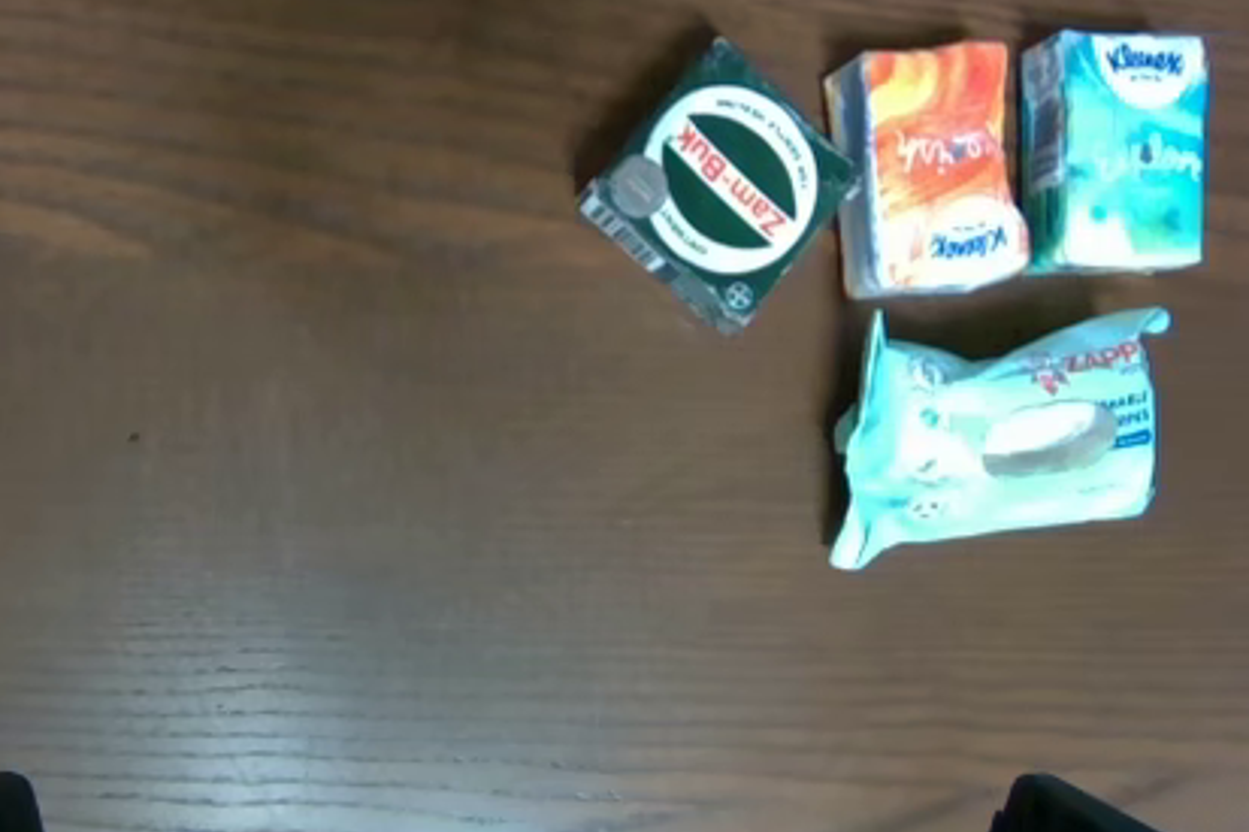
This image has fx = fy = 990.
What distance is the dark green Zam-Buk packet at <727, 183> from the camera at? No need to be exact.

Roughly 12 in.

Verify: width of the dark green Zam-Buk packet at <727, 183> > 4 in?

Nope.

